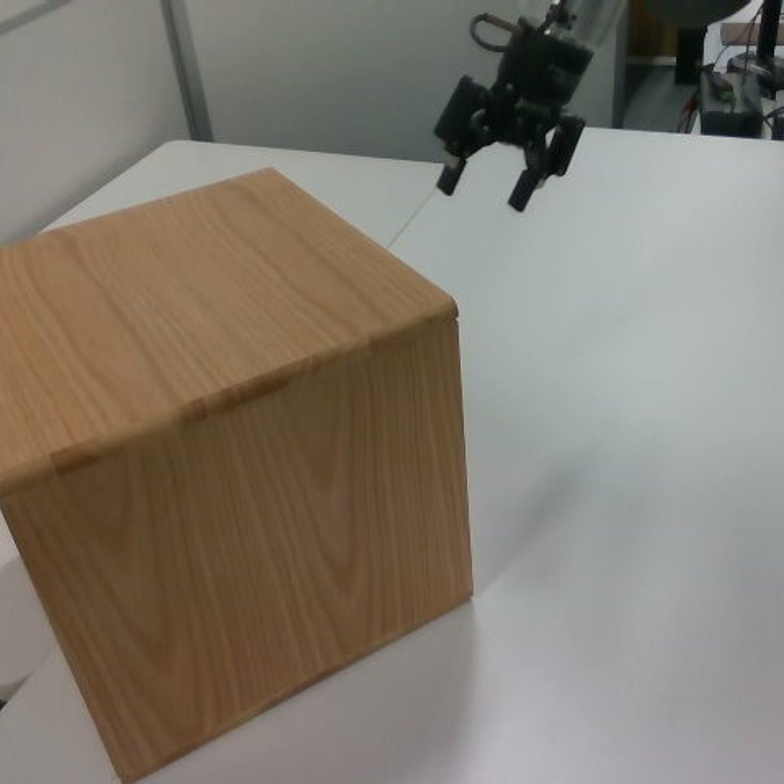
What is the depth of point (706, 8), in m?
0.746
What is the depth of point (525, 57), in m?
0.874
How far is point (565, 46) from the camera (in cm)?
91.7
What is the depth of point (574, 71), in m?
0.880
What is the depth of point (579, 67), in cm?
88.0
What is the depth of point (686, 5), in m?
0.747
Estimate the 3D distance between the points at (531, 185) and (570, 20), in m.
0.172
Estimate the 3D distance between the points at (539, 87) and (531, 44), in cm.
3.6
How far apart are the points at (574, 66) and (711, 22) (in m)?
0.147
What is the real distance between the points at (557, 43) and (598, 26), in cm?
6.9
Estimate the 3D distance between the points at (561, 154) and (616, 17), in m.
0.145
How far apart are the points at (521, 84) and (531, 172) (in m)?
0.111
